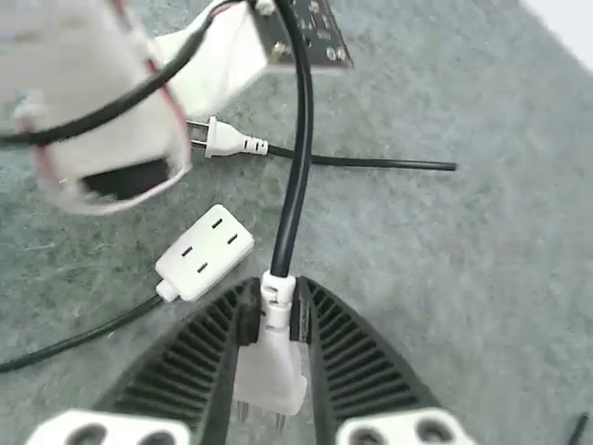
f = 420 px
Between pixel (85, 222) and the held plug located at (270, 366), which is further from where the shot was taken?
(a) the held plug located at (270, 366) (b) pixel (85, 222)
(b) pixel (85, 222)

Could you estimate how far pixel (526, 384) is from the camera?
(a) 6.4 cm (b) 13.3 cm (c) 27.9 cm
(c) 27.9 cm

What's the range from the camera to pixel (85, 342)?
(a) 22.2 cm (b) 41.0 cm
(a) 22.2 cm

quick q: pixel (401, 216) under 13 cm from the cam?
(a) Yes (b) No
(b) No

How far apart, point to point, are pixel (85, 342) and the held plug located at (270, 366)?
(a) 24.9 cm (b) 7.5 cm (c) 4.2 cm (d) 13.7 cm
(d) 13.7 cm

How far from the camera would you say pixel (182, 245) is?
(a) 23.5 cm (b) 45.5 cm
(a) 23.5 cm

